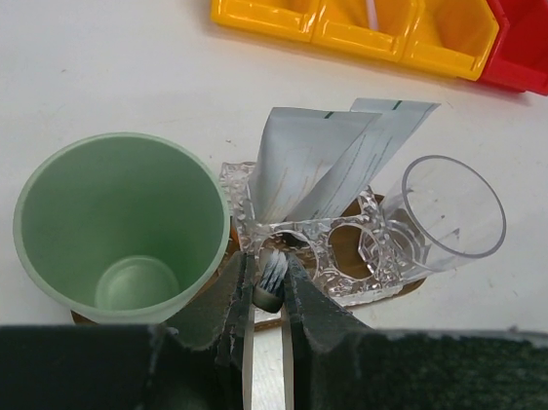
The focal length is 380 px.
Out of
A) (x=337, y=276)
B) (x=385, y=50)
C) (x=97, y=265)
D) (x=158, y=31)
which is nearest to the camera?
(x=337, y=276)

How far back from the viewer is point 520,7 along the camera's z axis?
598 millimetres

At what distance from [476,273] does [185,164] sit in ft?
1.120

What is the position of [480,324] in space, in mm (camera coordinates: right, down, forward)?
(201, 117, 368)

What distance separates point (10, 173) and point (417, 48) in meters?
0.470

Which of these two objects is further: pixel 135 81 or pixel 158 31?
pixel 158 31

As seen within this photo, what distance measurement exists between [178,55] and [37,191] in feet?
1.017

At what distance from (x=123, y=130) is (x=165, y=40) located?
13.6 centimetres

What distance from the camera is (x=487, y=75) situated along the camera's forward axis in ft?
1.715

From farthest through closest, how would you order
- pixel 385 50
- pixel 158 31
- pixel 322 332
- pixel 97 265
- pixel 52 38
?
pixel 385 50
pixel 158 31
pixel 52 38
pixel 97 265
pixel 322 332

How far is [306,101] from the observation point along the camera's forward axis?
44.6 cm

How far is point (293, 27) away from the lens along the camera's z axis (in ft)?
1.483

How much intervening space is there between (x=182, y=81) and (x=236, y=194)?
0.223 metres

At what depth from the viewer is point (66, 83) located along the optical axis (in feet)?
1.208

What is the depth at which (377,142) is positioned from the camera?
0.212m

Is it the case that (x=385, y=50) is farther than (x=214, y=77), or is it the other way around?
(x=385, y=50)

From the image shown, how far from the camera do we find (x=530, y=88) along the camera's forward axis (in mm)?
542

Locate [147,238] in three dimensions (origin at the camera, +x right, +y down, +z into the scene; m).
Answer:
(-0.087, 0.023, 0.260)

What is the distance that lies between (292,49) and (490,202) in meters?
0.308

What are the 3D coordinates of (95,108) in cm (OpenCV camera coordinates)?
(-17.1, -9.2, 36.3)

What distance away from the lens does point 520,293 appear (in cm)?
40.0

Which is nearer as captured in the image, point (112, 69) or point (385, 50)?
point (112, 69)

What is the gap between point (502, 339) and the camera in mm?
33
